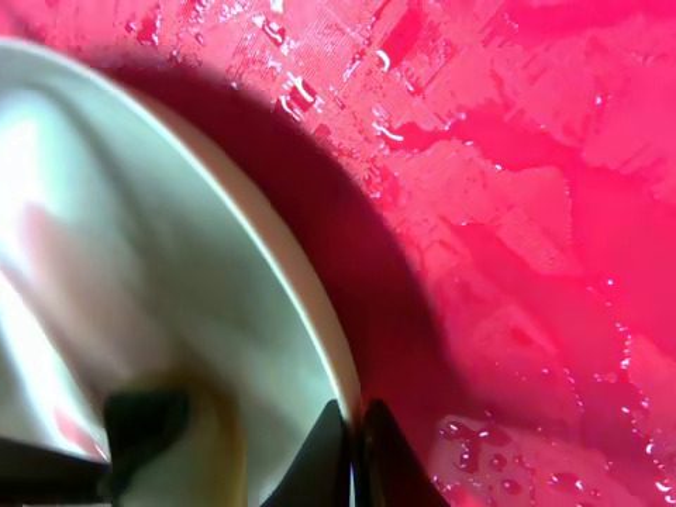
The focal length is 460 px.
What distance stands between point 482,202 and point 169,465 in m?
0.10

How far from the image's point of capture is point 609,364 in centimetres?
7.9

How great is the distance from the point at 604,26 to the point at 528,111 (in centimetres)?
1.5

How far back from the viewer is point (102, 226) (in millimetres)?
127

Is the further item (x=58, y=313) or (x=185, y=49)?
(x=58, y=313)

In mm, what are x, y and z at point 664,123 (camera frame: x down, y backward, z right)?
(-19, -65, 48)

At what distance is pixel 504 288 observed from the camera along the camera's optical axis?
84 mm

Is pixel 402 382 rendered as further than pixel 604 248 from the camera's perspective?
Yes

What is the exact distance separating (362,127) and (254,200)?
29mm

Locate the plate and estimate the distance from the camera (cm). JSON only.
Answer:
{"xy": [95, 241], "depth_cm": 13.0}

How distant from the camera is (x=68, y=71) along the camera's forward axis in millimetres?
110

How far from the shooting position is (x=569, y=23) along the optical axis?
0.07m

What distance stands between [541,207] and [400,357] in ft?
0.14

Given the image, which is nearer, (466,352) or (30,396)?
(466,352)

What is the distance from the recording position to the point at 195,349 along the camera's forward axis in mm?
124

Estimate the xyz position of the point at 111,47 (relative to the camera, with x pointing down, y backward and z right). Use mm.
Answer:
(-50, -113, -55)

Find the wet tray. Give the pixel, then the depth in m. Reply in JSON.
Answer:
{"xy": [586, 211], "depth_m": 0.074}

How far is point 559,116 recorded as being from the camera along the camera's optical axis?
2.80 inches

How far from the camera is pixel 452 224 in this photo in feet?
0.28
